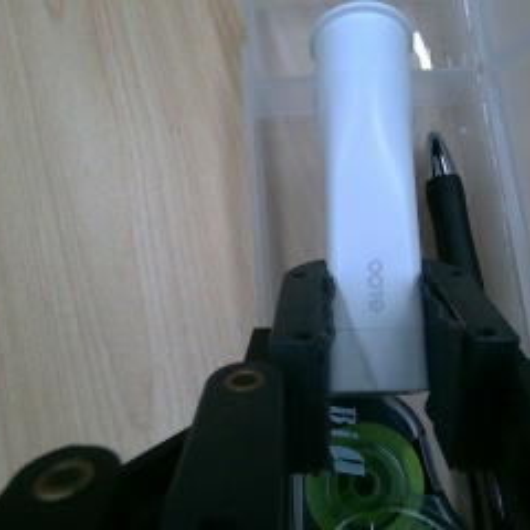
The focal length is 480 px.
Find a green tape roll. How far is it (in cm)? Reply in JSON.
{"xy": [352, 482], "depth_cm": 12.3}
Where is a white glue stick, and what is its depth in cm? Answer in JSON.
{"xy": [367, 166], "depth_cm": 10.5}
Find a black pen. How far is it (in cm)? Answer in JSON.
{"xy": [451, 208], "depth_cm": 14.5}
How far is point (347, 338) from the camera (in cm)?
9.3
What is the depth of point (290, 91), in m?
0.162
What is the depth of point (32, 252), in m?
0.147
